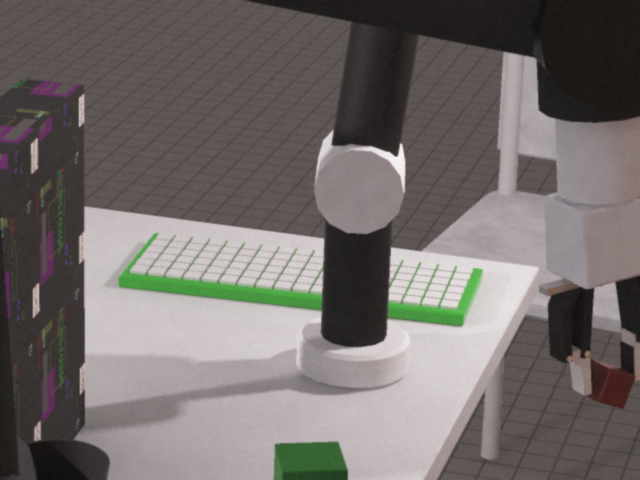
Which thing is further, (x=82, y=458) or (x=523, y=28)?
(x=82, y=458)

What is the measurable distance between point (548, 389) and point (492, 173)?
3.716ft

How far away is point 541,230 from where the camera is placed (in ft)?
11.531

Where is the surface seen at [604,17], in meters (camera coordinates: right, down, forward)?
(0.187, -0.146, 1.536)

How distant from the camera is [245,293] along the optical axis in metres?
2.367

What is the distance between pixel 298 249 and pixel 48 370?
55.1 cm

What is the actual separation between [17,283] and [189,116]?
3.603m

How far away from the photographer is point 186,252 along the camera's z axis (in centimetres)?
244.7

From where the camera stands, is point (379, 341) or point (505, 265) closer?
point (379, 341)

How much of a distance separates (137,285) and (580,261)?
85.4 centimetres

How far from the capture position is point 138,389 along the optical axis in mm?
2166

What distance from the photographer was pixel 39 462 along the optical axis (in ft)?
6.034

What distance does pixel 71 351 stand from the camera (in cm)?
202.6

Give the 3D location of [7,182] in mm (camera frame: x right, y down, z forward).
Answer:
(-243, -45, 1815)

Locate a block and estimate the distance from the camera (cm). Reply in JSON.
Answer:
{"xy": [611, 384], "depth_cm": 167.2}

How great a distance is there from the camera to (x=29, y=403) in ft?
6.308

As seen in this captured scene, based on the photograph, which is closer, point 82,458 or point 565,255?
point 565,255

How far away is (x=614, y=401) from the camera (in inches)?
66.03
